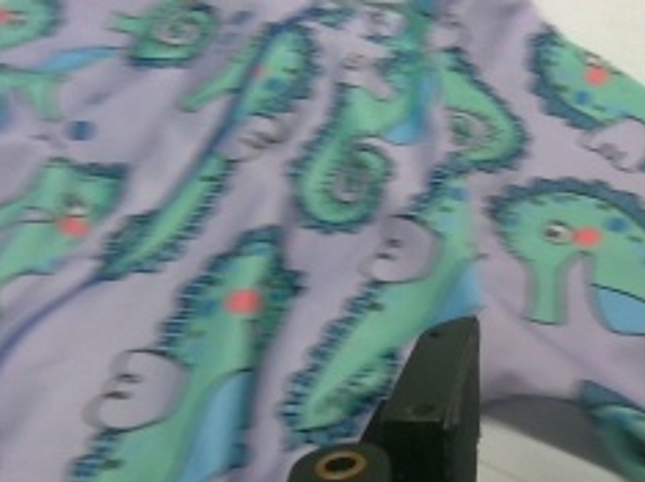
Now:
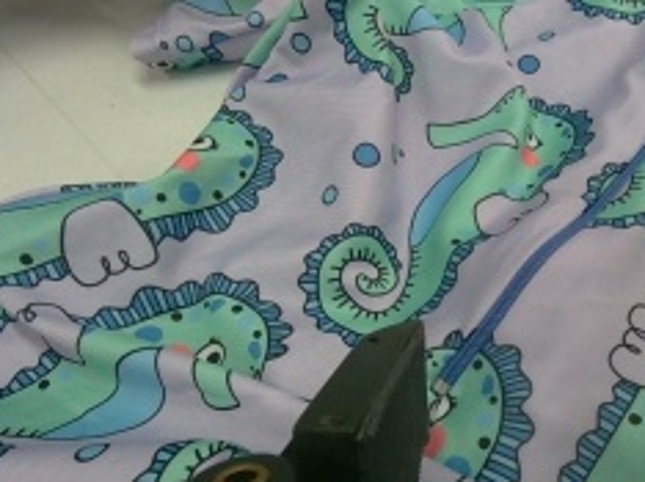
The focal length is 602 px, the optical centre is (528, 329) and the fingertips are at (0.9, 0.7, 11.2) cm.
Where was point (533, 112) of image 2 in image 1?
[86, 179]
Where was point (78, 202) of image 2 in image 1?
out of view
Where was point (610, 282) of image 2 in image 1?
[98, 336]
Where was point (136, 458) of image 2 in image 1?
out of view
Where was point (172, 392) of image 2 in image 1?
out of view
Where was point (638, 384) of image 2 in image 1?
[119, 429]
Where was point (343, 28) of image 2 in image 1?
out of view
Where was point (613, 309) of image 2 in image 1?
[96, 362]
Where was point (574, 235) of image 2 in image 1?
[69, 299]
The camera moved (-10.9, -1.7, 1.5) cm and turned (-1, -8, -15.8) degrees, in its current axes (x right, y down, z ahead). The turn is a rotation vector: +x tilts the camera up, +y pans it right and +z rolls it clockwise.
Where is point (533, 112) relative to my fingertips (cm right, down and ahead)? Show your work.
Same point in image 1: (86, 179)
Lens distortion: small
Corrected for the turn = (86, 179) rotated by (1, 8, 15.8) degrees = (254, 85)
Disparity in x = 254 − 533 = -279 px
Pixels from centre = 254 − 528 = -274 px
Depth = (focal length × move right − pixels from centre × move ahead) / disparity = (602 × (-10.9) − (-274) × 1.5) / (-279) = (-6561.8 − (-411)) / (-279) = -6150.8 / (-279) = 22.0 cm
Right of the camera = (x − centre x) × depth / focal length = (533 − 528) × 22.0 / 602 = 0.2 cm
Down from the camera = (y − centre y) × depth / focal length = (112 − 329) × 22.0 / 602 = -7.9 cm
Offset = (right, down, depth) − fingertips = (0.2, -7.9, 22.0) − (0.9, 0.7, 11.2) = (-0.7, -8.6, 10.8) cm
Between the fingers? no
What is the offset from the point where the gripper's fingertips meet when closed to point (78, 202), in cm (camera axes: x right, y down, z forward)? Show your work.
Same point in image 1: out of view, so can't triangulate
Estimated depth ≈ 16.5 cm
Right of the camera ≈ -12.5 cm
Down from the camera ≈ -3.5 cm
Offset = (right, down, depth) − fingertips = (-12.5, -3.5, 16.5) − (0.9, 0.7, 11.2) = (-13.4, -4.2, 5.3) cm
Between the fingers? no
